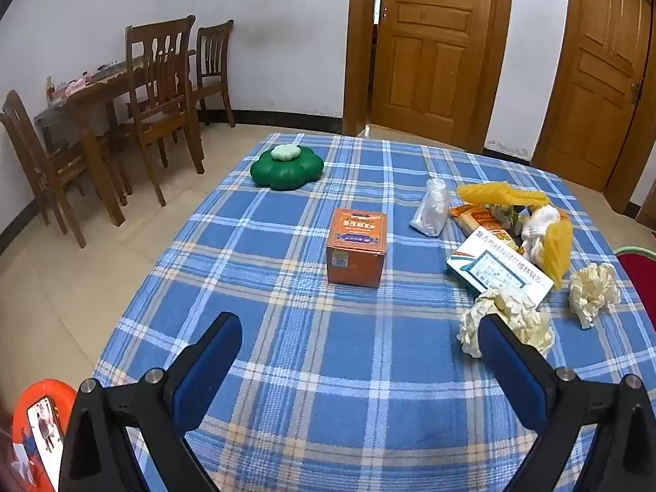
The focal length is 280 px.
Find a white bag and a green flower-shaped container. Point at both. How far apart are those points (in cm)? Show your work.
White bag: pixel (432, 208), depth ~ 27.1 cm
Green flower-shaped container: pixel (287, 168), depth ~ 32.8 cm
Offset across the image ~ 16.9 cm
Depth offset = 32.8 - 27.1 = 5.7 cm
Distance = sqrt(offset across the image**2 + depth offset**2) = sqrt(16.9**2 + 5.7**2) = 17.8 cm
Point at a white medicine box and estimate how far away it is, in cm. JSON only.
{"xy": [497, 269], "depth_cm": 21.7}
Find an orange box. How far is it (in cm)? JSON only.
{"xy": [357, 247], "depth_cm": 20.6}
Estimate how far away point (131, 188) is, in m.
1.274
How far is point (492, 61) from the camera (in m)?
1.321
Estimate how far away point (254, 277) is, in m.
0.231
